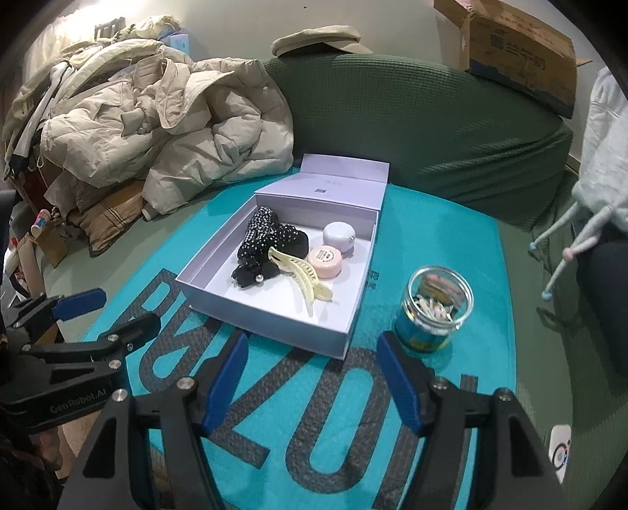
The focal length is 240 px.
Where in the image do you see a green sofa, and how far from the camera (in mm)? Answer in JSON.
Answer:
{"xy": [431, 129], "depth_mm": 425}

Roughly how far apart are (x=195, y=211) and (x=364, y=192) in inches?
15.06

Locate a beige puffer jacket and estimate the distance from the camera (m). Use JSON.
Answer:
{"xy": [176, 125], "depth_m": 0.396}

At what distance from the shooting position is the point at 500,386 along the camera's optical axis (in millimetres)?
207

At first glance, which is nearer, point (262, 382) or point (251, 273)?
point (262, 382)

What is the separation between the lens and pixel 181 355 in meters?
0.267

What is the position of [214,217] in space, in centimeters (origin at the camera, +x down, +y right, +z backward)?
(-11.5, -20.5, -47.1)

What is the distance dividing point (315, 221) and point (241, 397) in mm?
302

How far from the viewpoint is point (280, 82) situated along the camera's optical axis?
18.83 inches

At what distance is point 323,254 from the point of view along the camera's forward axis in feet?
1.127

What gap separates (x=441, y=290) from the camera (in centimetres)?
25.2

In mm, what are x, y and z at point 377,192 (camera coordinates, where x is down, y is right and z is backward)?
(-158, 130, -448)

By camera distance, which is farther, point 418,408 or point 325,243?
point 325,243

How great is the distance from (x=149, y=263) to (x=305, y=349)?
1.132 feet

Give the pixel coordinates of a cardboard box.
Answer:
(522,50)

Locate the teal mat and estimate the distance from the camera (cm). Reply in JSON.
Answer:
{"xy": [431, 235], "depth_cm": 39.8}

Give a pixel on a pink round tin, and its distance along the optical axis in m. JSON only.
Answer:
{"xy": [325, 259], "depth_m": 0.336}

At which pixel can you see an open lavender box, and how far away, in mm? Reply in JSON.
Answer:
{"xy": [274, 326], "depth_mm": 256}

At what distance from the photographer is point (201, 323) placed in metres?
0.302

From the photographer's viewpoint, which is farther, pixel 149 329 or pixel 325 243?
pixel 325 243

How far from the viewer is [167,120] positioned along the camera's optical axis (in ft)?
1.380

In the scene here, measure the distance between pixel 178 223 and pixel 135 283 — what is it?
0.594ft

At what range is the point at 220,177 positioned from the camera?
0.528 m
